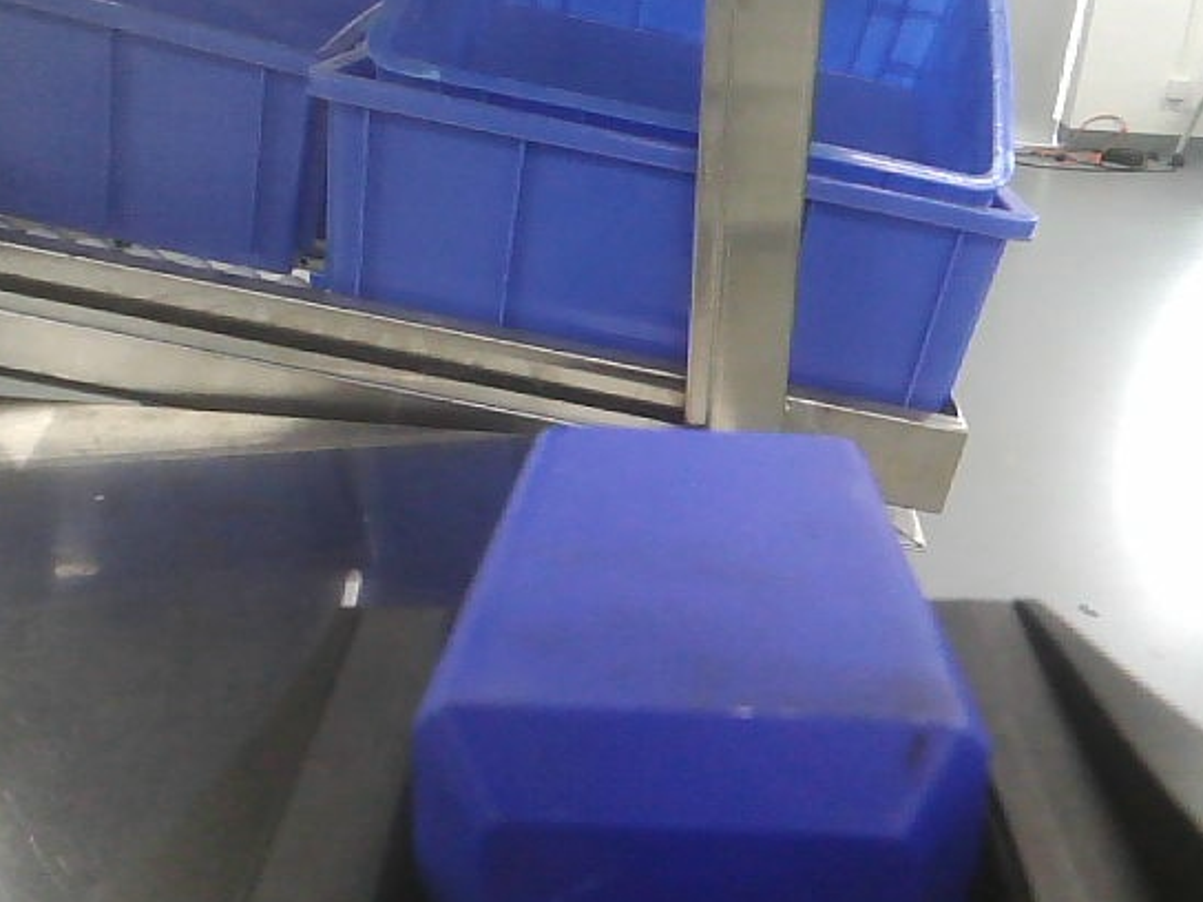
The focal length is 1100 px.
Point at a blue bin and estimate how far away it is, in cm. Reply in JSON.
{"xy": [699, 726], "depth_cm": 7.6}
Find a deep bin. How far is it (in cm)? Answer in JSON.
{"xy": [494, 215], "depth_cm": 70.9}
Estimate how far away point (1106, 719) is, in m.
0.09
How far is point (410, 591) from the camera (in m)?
0.55
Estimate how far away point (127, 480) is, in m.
0.63
